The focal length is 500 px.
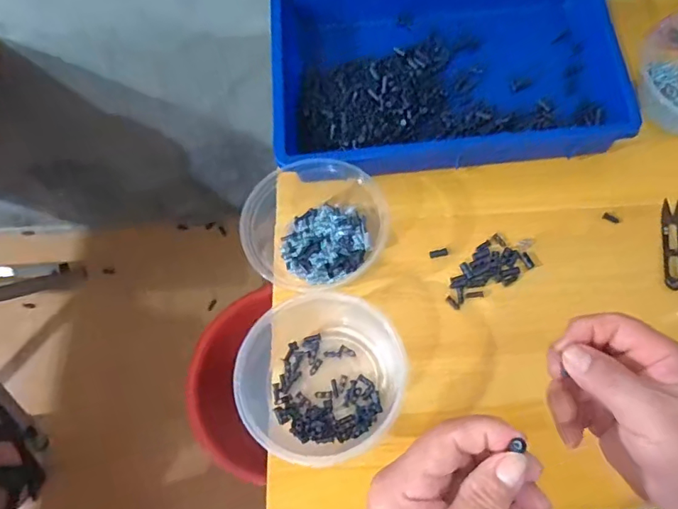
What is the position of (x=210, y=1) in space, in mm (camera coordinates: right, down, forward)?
(-150, -303, 658)

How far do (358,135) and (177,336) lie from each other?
2.250ft

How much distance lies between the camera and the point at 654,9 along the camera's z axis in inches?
23.71

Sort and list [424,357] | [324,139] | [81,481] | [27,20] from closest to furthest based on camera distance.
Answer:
1. [424,357]
2. [324,139]
3. [27,20]
4. [81,481]

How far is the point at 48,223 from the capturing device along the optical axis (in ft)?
3.898

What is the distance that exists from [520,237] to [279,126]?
0.881ft

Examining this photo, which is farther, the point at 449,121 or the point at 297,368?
the point at 449,121

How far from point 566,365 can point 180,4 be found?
0.623m

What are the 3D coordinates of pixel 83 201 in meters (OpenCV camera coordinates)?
(-0.528, -0.104, 1.145)

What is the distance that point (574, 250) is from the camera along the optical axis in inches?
19.31

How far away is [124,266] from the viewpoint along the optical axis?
1146mm

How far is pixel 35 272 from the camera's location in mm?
1108

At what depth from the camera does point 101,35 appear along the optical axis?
2.388 feet

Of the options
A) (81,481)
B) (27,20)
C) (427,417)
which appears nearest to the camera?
(427,417)

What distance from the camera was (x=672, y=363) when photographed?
26.1cm

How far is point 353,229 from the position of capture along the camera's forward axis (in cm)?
52.3

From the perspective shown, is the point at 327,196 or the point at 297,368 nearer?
the point at 297,368

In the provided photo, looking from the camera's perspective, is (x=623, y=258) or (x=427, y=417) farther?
(x=623, y=258)

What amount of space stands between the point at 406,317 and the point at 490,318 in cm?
8.3

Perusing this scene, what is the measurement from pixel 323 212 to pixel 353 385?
0.602ft

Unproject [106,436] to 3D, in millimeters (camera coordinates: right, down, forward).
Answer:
(-445, 358, 1015)

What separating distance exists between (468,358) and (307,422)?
0.163 metres

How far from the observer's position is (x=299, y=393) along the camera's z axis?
47.2 cm
